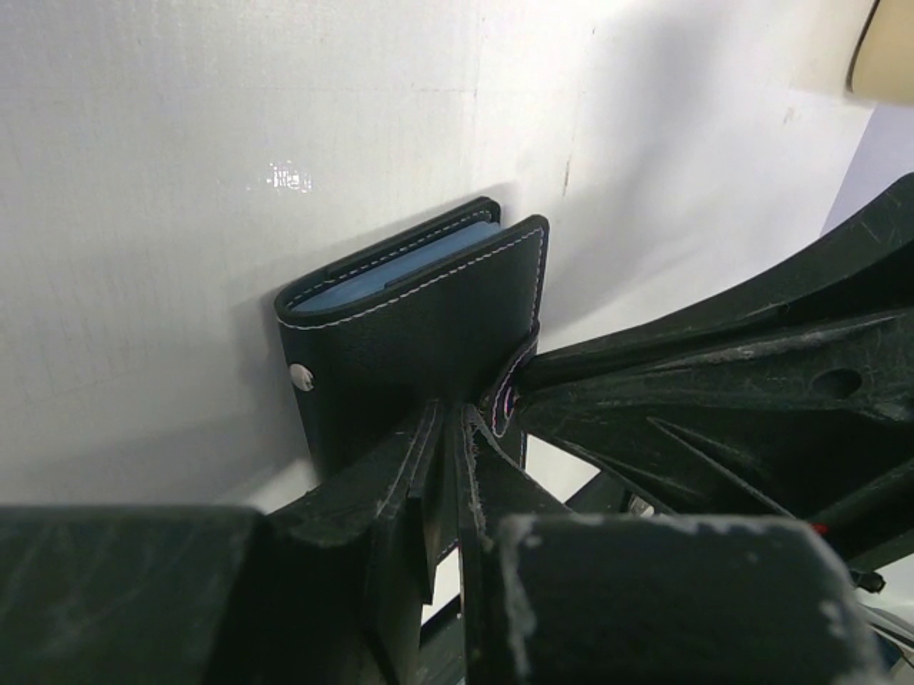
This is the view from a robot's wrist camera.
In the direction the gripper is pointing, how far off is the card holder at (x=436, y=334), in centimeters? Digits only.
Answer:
0.9
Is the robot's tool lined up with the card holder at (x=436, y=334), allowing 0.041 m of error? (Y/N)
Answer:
Y
